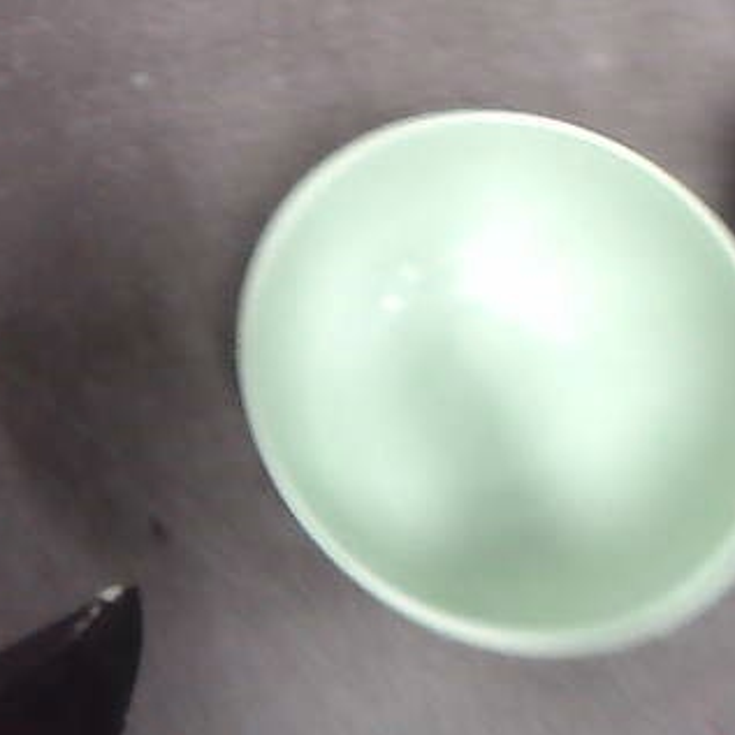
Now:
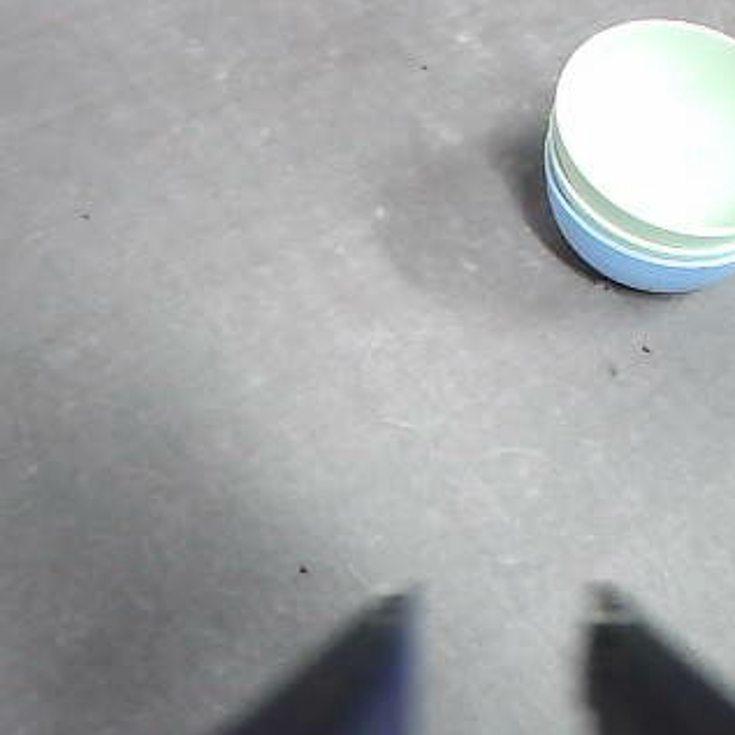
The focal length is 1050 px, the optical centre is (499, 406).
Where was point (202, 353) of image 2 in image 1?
[540, 0]
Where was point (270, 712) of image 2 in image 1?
on the gripper
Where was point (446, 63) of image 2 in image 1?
out of view
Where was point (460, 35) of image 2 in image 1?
out of view
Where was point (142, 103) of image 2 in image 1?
out of view
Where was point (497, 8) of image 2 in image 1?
out of view
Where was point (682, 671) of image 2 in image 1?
on the gripper
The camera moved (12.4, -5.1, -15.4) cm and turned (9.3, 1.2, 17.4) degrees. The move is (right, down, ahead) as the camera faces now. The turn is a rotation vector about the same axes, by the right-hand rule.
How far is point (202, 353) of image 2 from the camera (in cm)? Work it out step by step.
In image 1: (540, 0)
Lens distortion: small
Corrected for the turn = (540, 0) rotated by (-9.3, -1.2, -17.4) degrees = (424, 192)
Disparity in x = 424 - 202 = 222 px
Pixels from centre = 424 - 499 = -75 px
Depth = (focal length * move right - pixels from centre * move ahead) / disparity = (1050 * 12.4 - (-75) * (-15.4)) / 222 = (13020 - 1155) / 222 = 11865 / 222 = 53.4 cm
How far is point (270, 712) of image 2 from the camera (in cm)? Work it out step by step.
In image 1: it moves with the camera, so can't triangulate
Estimated depth ≈ 9.6 cm
